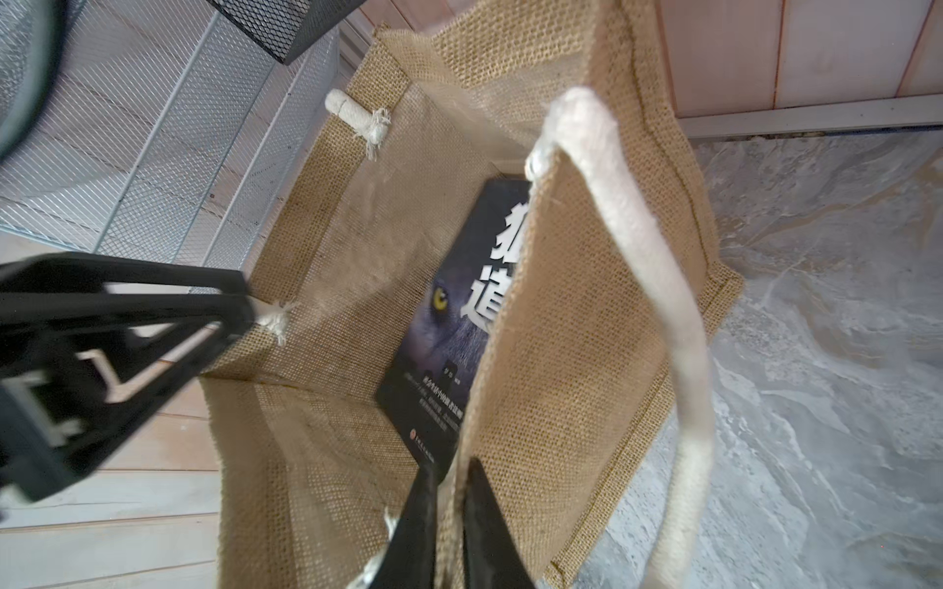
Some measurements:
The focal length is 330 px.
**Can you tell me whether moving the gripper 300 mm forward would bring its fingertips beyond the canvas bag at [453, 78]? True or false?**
true

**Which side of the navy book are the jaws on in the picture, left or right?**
right

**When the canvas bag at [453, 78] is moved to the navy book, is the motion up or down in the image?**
down

